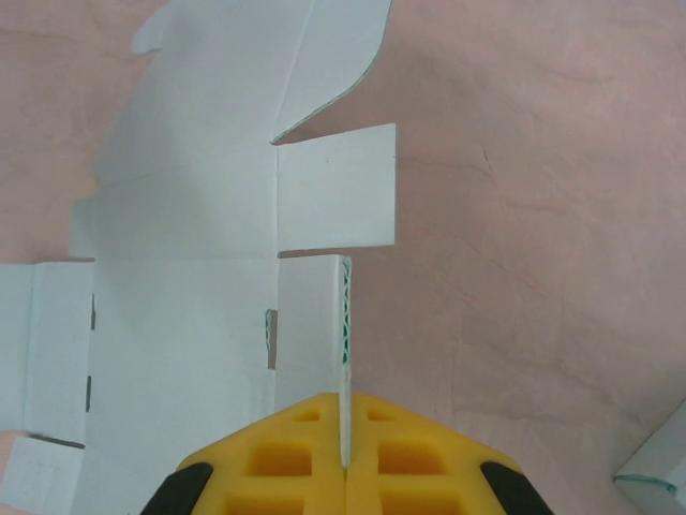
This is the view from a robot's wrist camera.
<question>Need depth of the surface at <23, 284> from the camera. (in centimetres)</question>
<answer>25.2 centimetres</answer>
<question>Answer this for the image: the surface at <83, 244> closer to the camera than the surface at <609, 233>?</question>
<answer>yes</answer>
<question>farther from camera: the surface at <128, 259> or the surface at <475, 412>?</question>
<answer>the surface at <475, 412></answer>
